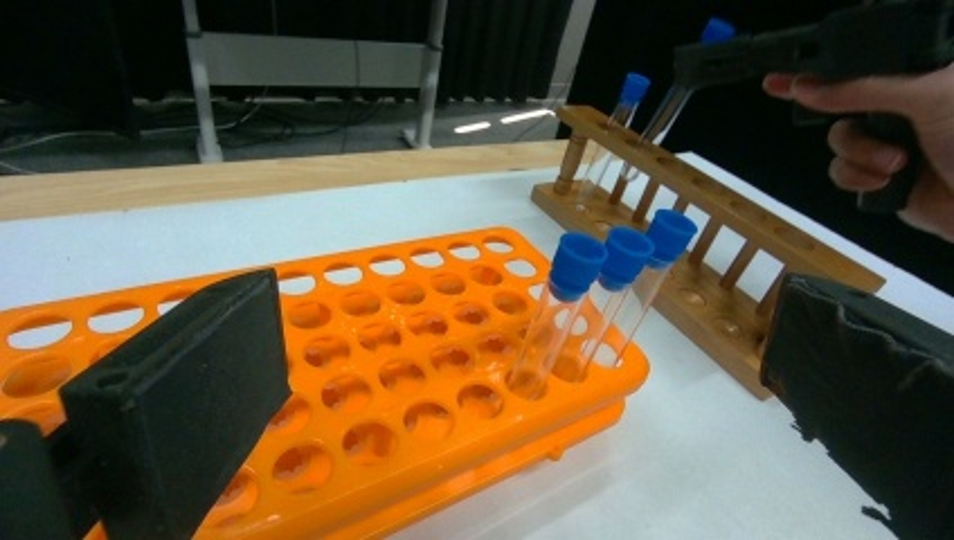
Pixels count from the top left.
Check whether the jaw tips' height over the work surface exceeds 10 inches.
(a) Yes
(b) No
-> b
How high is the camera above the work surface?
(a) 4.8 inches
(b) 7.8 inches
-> b
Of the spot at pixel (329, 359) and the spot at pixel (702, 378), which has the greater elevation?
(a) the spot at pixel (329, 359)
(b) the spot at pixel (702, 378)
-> a
